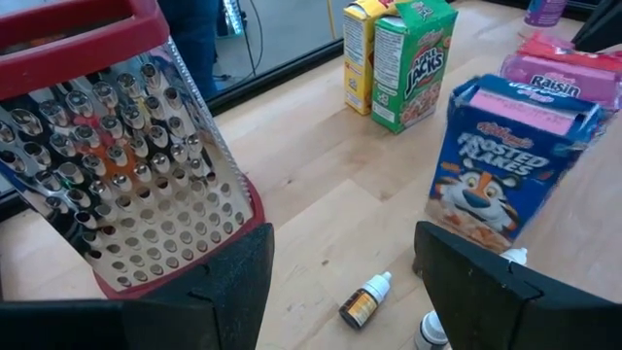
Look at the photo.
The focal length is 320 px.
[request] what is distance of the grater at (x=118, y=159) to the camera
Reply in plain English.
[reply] Roughly 18 centimetres.
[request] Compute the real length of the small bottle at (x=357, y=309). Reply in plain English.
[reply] I'd put the small bottle at (x=357, y=309) at 5 centimetres.
